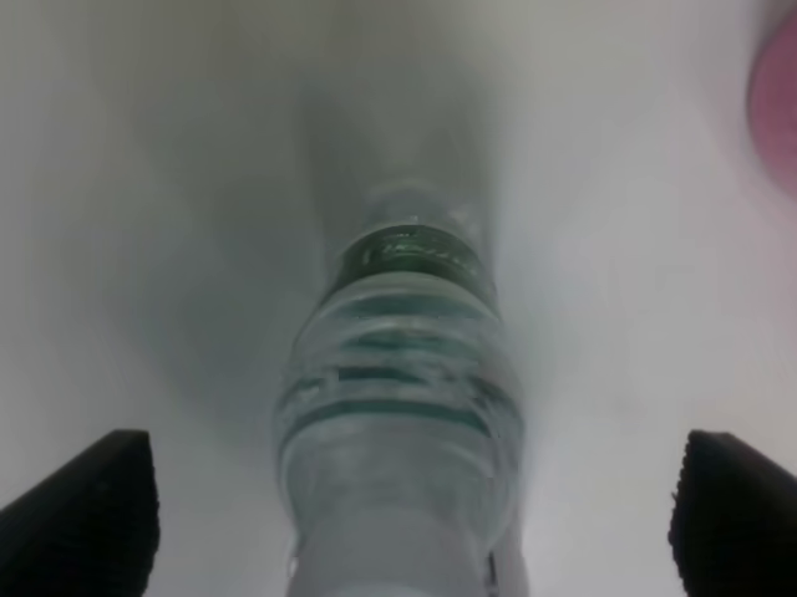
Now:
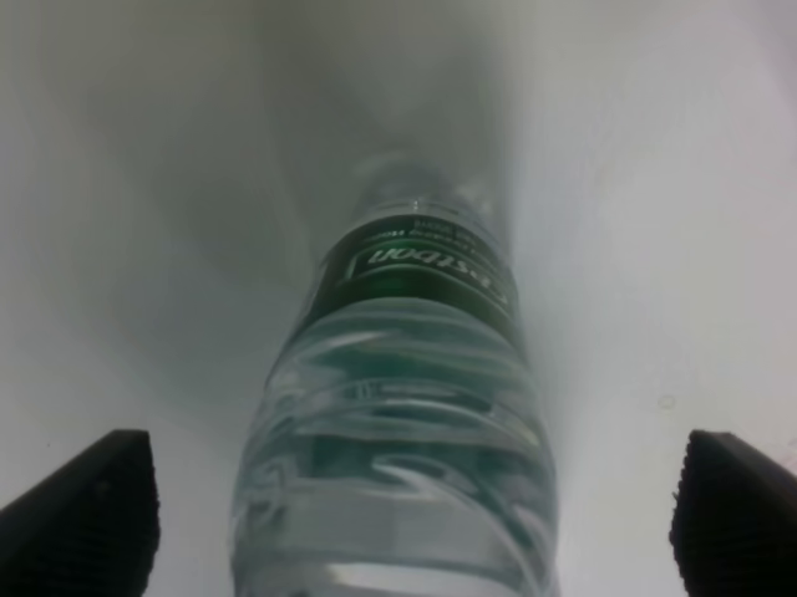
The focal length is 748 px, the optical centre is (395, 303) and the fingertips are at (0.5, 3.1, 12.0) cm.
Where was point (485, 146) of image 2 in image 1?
[473, 178]
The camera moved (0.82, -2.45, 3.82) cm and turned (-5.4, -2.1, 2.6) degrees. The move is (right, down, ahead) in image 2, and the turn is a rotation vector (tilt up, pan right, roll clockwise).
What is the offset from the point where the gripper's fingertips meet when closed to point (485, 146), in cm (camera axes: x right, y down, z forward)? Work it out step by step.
In image 1: (473, 178)
Lens distortion: small
Corrected for the turn = (473, 178) rotated by (5.4, 2.1, -2.6) degrees = (495, 99)
Disparity in y = 99 - 146 = -47 px
Pixels from centre = 99 - 303 = -204 px
Depth = (focal length * move down - pixels from centre * move ahead) / disparity = (748 * (-2.45) - (-204) * 3.82) / (-47) = (-1832.6 - (-779.28)) / (-47) = -1053.32 / (-47) = 22.4 cm
Right of the camera = (x - centre x) * depth / focal length = (485 - 395) * 22.4 / 748 = 2.7 cm
Down from the camera = (y - centre y) * depth / focal length = (146 - 303) * 22.4 / 748 = -4.7 cm
From the fingertips = (right, down, depth) - fingertips = (2.7, -4.7, 22.4) - (0.5, 3.1, 12.0) = (2.2, -7.8, 10.4) cm
Between the fingers? no
